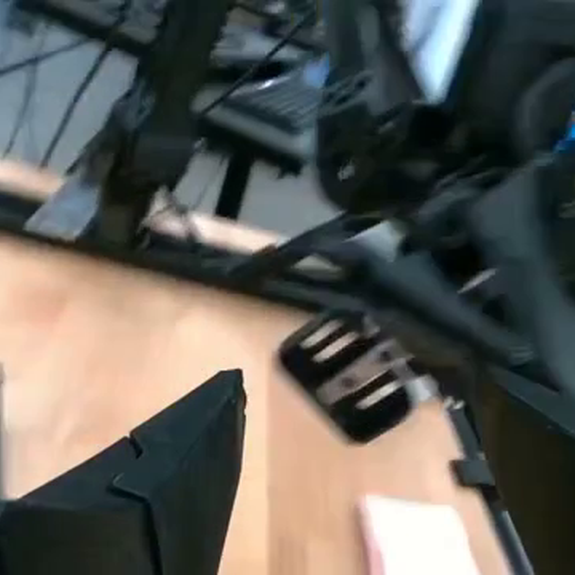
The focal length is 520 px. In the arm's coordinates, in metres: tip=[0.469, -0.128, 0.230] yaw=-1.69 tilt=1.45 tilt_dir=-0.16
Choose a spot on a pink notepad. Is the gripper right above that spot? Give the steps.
Pink notepad: at (414, 535)
Where the gripper would land: below the picture
Error right in the picture ≈ 0.139 m
Error up in the picture ≈ 0.146 m
Picture right, in the arm's axes = (cos(yaw), sin(yaw)) = (cos(-1.69), sin(-1.69)) = (-0.119, -0.993)
Picture up, in the arm's axes = (-sin(yaw), cos(yaw)) = (0.993, -0.119)
Move = error right × picture right + error up × picture up = 0.139 × (-0.119, -0.993) + 0.146 × (0.993, -0.119) = (0.128, -0.155) m
Goal = tip + move = (0.469, -0.128) + (0.128, -0.155) = (0.597, -0.283) m
Distance to move = √(0.128² + (-0.155)²) = 0.201 m
Lined up (within 0.02 m)? 0.201 ≥ 0.02, so no
